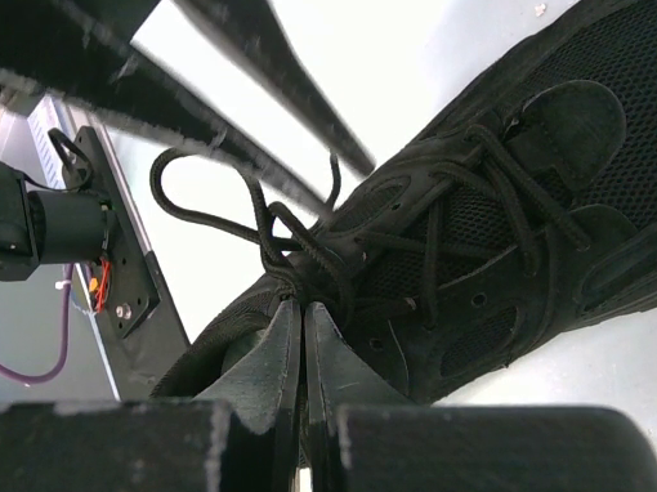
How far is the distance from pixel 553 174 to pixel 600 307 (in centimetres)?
4.4

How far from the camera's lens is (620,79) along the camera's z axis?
13.4 cm

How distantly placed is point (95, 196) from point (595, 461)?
0.46 meters

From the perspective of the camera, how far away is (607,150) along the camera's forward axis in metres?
0.13

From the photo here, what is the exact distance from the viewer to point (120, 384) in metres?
0.44

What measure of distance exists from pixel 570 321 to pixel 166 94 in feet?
0.42

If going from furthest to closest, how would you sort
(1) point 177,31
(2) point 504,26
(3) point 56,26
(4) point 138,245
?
(4) point 138,245, (1) point 177,31, (2) point 504,26, (3) point 56,26

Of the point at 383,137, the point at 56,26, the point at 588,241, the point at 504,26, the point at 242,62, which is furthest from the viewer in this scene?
the point at 383,137

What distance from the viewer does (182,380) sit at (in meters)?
0.20

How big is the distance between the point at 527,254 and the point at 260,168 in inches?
2.85

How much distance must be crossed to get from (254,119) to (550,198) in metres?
0.23

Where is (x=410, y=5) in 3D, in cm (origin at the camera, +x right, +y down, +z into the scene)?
(4.0, -11.9, 25.2)

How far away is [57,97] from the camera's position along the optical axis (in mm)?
89

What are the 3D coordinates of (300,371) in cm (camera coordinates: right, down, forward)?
(-0.5, 2.4, 9.5)

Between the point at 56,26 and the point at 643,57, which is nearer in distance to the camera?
the point at 56,26

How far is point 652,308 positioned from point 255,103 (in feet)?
0.81

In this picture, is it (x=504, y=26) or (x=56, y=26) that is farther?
(x=504, y=26)

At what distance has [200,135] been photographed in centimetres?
10.7

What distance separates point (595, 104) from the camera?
0.14 meters

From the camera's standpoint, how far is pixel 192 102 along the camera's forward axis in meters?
0.10

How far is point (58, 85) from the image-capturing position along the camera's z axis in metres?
0.09

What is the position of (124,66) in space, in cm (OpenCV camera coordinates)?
(-3.9, -3.4, 9.3)

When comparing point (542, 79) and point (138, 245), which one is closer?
point (542, 79)
